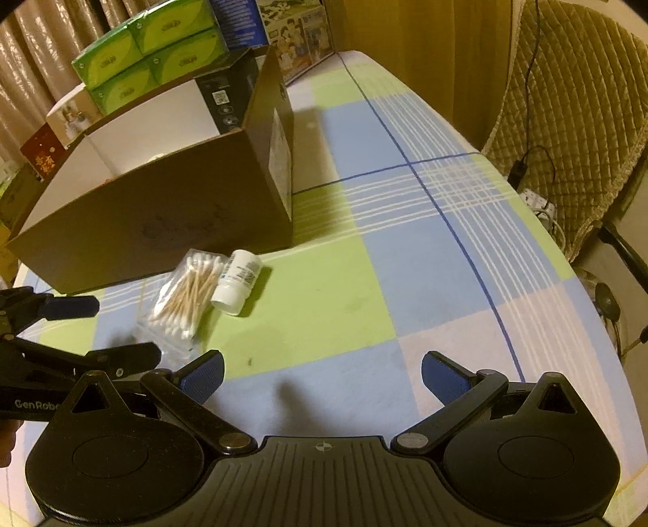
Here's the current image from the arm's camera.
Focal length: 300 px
Estimate how far from the lens point (x=116, y=117) is. Tell me briefly.
Answer: Roughly 0.328 m.
Distance of point (x=320, y=46) from the lens? Tell me briefly.
Answer: I'd say 0.487 m.
What's the camera's distance to point (x=244, y=64)? Tell me briefly.
Answer: It's 0.261 m away.
Checking: how far is point (x=158, y=115) from my camera right now? Tell me briefly.
Answer: The depth is 0.345 m.
Can you tell me whether point (x=186, y=71) or point (x=133, y=312) is closer to the camera? Tell me briefly.
Answer: That would be point (x=133, y=312).
is point (x=478, y=221) closer than 0.1 m to the camera
Write 1 for yes and 0 for no.
Answer: 0
